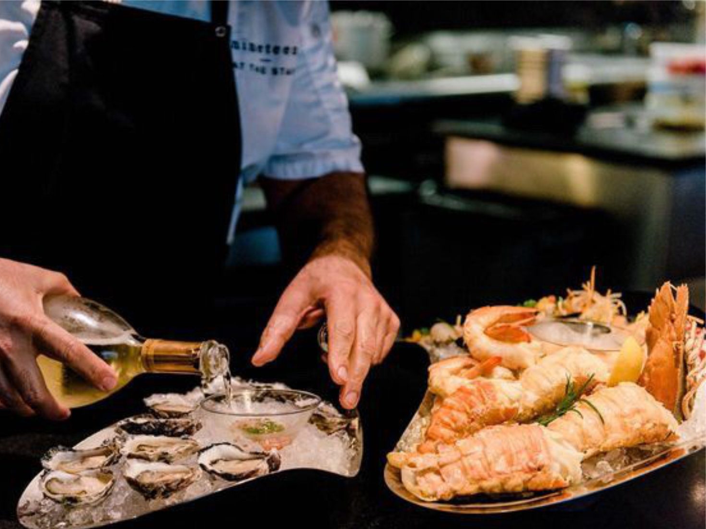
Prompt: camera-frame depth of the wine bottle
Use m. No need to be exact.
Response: 1.2 m

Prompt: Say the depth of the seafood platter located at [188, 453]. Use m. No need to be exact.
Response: 1.1 m

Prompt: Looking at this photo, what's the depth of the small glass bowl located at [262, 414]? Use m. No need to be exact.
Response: 1.2 m

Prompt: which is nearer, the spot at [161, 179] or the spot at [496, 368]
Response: The spot at [496, 368]

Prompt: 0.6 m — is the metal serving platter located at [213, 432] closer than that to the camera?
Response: No

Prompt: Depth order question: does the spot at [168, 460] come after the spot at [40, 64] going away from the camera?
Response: No

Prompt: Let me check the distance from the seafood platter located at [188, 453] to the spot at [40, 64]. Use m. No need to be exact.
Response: 0.5 m

